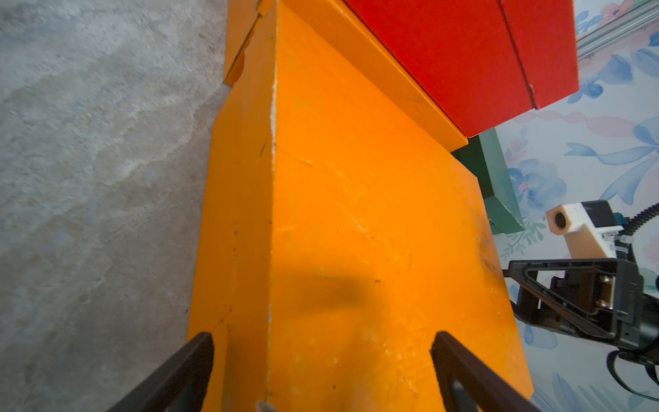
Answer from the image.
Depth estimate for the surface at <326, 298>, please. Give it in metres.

0.100 m.

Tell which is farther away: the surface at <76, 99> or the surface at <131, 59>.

The surface at <131, 59>.

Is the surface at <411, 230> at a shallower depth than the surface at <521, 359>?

Yes.

